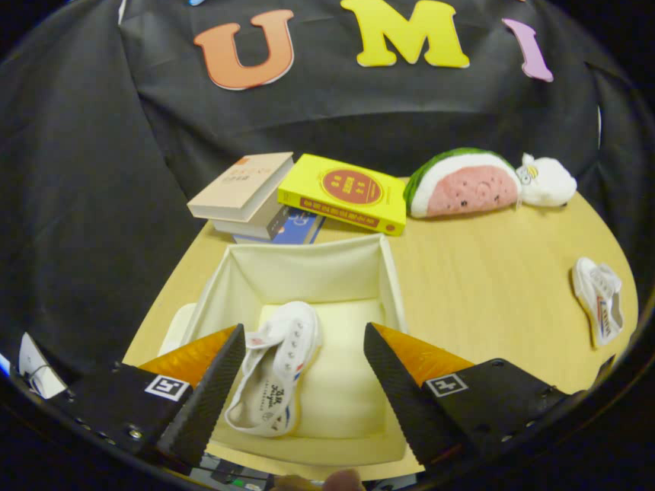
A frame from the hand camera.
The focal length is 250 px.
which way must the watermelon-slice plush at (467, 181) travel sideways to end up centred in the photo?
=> left
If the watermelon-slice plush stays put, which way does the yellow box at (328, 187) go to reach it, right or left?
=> right
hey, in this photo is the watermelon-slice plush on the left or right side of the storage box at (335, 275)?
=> right
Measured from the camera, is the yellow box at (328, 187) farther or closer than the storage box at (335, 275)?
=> farther
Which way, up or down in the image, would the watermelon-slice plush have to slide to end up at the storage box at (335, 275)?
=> down
